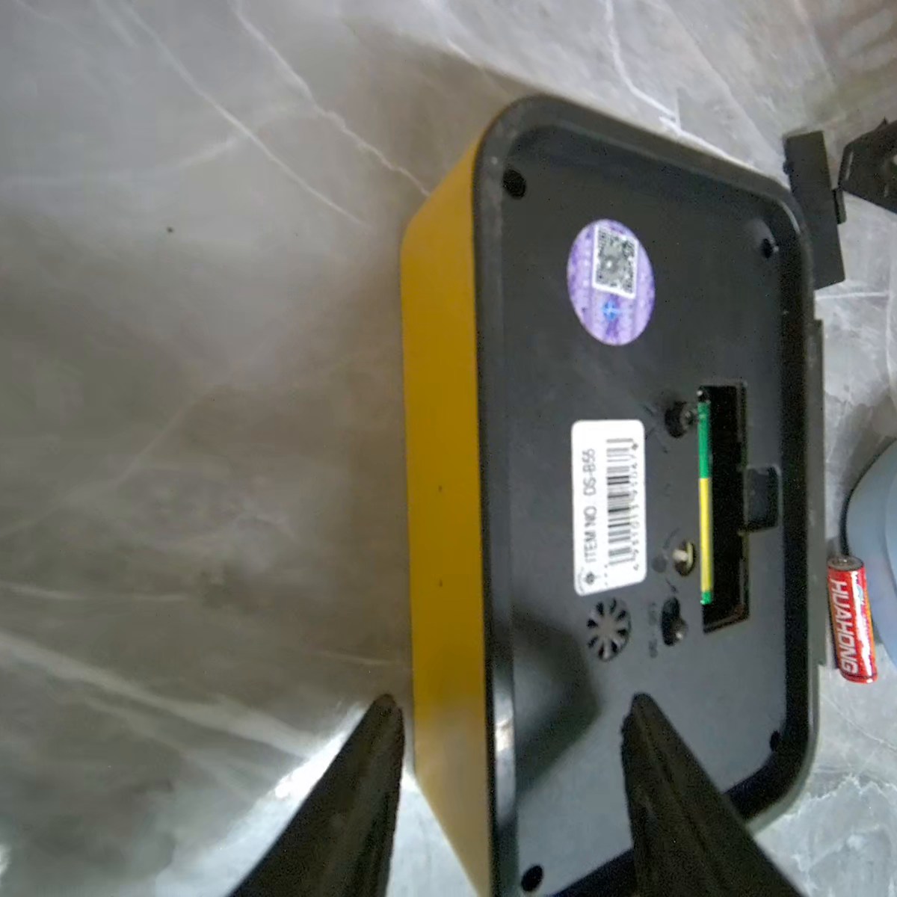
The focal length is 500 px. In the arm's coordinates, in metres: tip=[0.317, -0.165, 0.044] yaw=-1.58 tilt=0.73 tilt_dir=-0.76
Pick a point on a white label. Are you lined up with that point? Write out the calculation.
White label: pixel (606, 443)
Where the gripper would land if lowered straight down: (511, 728)
Gap right in the image ≈ 0.019 m
Gap up in the image ≈ 0.050 m
Image right, in the arm's axes = (cos(yaw), sin(yaw)) = (cos(-1.58), sin(-1.58)) = (-0.009, -1.000)
Image up, in the arm's axes = (-sin(yaw), cos(yaw)) = (1.000, -0.009)
Move = gap right * image right + gap up * image up = 0.019 * (-0.009, -1.000) + 0.050 * (1.000, -0.009) = (0.050, -0.019) m
New position = tip + move = (0.317, -0.165) + (0.050, -0.019) = (0.367, -0.184) m
Distance to move = sqrt(0.050^2 + (-0.019)^2) = 0.053 m
Lined up (within 0.02 m)? 0.053 >= 0.02, so no
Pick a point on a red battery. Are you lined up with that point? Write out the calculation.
Red battery: pixel (851, 614)
Where the gripper would land if lowered straight down: (511, 728)
Gap right in the image ≈ 0.175 m
Gap up in the image ≈ -0.010 m, after correcting for the viewing angle (in raw pixels, the point is above the landing spot)
Image right, in the arm's axes = (cos(yaw), sin(yaw)) = (cos(-1.58), sin(-1.58)) = (-0.009, -1.000)
Image up, in the arm's axes = (-sin(yaw), cos(yaw)) = (1.000, -0.009)
Move = gap right * image right + gap up * image up = 0.175 * (-0.009, -1.000) + (-0.010) * (1.000, -0.009) = (-0.012, -0.175) m
New position = tip + move = (0.317, -0.165) + (-0.012, -0.175) = (0.305, -0.340) m
Distance to move = sqrt((-0.012)^2 + (-0.175)^2) = 0.175 m
Lined up (within 0.02 m)? 0.175 >= 0.02, so no
